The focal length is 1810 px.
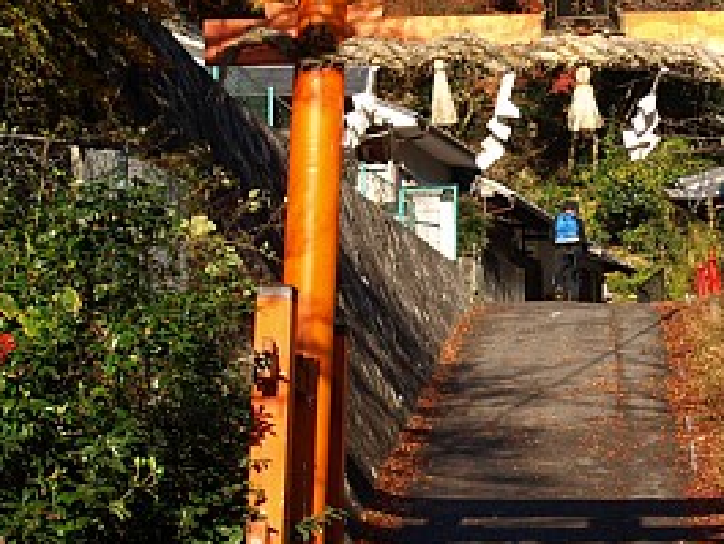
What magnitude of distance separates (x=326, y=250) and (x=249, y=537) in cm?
207

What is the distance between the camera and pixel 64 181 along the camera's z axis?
38.4ft

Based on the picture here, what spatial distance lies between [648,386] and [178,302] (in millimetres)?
16593

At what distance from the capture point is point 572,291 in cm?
5015

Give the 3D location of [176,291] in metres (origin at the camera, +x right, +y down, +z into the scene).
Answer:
(-1.15, 0.12, 11.42)

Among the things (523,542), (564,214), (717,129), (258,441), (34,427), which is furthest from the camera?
(564,214)

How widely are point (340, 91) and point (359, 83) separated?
21275mm

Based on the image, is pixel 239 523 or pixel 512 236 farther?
pixel 512 236

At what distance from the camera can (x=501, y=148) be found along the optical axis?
44.2 ft

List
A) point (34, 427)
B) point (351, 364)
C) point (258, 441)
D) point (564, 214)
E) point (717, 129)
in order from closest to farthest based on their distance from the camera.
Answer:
point (34, 427)
point (258, 441)
point (351, 364)
point (717, 129)
point (564, 214)

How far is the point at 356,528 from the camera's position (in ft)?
60.5

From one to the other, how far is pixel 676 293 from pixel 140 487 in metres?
30.8

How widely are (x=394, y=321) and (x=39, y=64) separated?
41.8ft

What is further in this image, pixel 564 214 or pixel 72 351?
pixel 564 214

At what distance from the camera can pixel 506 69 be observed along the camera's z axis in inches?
479

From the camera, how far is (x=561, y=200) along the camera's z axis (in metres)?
45.3

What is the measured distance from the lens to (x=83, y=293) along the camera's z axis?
10.1 meters

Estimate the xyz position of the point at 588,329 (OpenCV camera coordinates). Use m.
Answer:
(3.88, 0.98, 30.81)

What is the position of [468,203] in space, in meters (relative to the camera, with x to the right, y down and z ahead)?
(2.26, -1.45, 38.39)

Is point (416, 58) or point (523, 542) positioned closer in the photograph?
point (416, 58)

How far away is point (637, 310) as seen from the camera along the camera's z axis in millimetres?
32711

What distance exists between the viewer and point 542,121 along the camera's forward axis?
44.6 meters

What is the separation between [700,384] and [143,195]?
16538 mm
